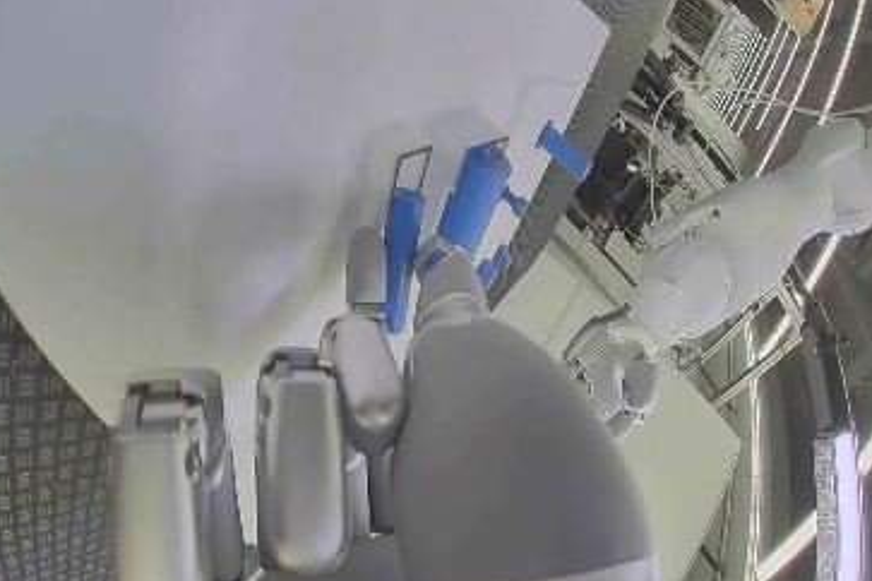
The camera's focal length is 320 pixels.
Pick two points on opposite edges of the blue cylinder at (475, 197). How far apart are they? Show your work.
Real size: about 2.1 cm
Endpoints: (454, 189), (497, 206)
Size in the image = sqrt((497 - 454)^2 + (206 - 189)^2) = 46 px
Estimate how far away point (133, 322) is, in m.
0.07
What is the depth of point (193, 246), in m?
0.08
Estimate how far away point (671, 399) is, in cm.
100.2
